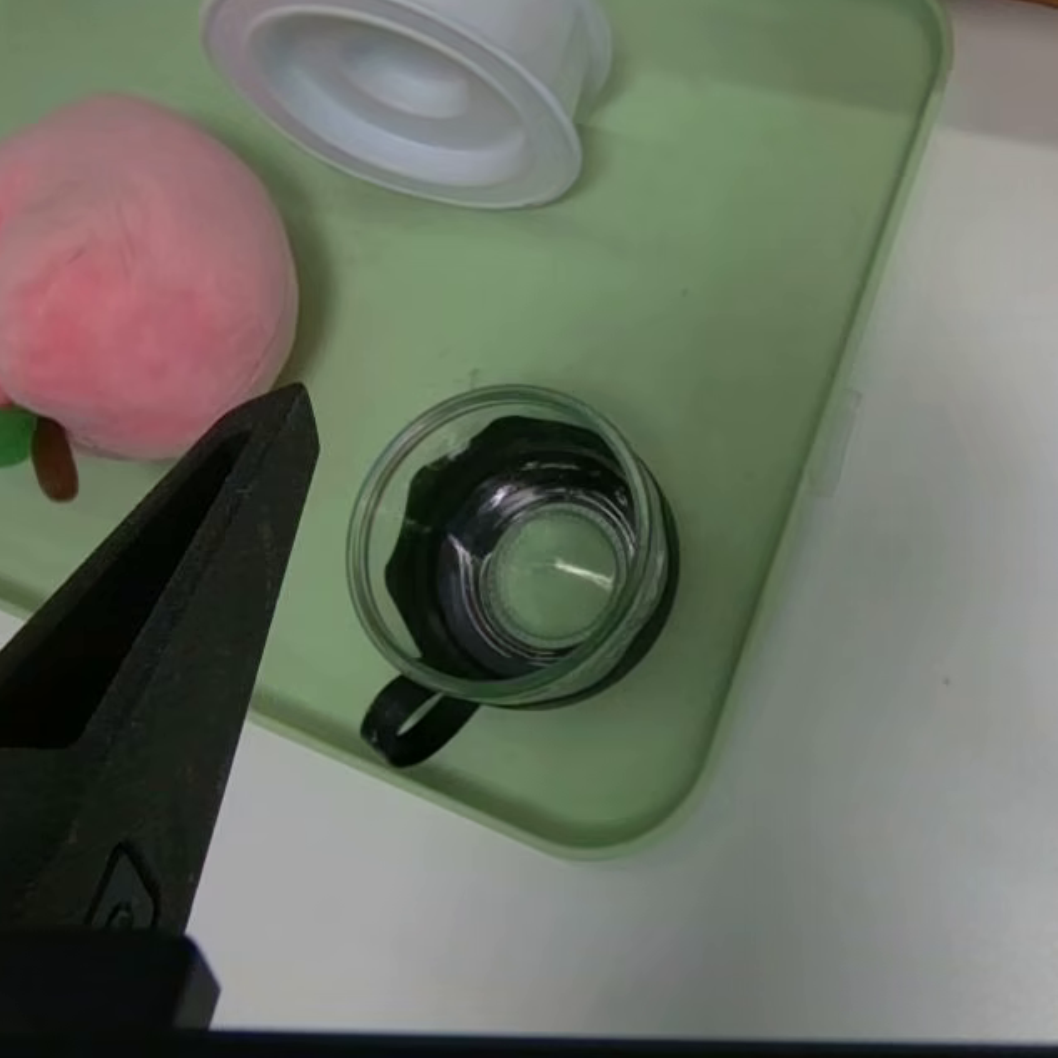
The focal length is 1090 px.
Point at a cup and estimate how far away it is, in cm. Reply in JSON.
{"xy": [511, 551], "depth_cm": 30.3}
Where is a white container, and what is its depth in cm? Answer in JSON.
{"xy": [406, 34], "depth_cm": 25.9}
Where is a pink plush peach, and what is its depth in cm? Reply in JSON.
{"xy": [72, 287], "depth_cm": 26.8}
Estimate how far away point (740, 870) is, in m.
0.270
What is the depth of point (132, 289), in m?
0.272
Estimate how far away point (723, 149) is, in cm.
32.8
